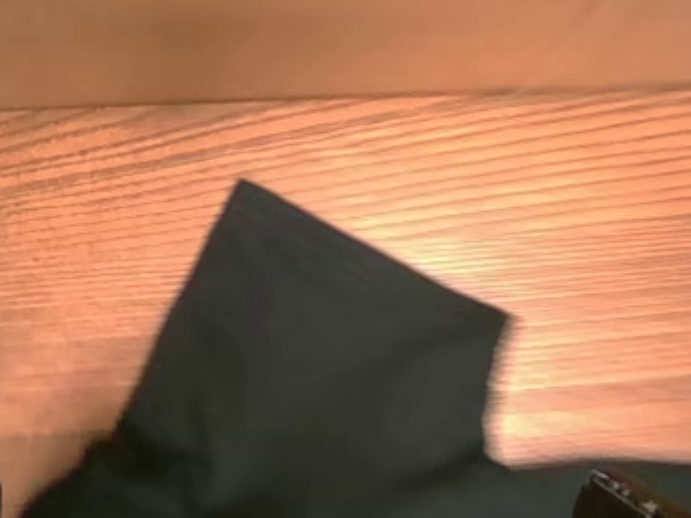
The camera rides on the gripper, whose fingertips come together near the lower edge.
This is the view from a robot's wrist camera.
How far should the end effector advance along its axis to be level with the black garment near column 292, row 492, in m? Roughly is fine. 0.15 meters forward.
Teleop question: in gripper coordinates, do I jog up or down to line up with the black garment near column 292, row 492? Down.
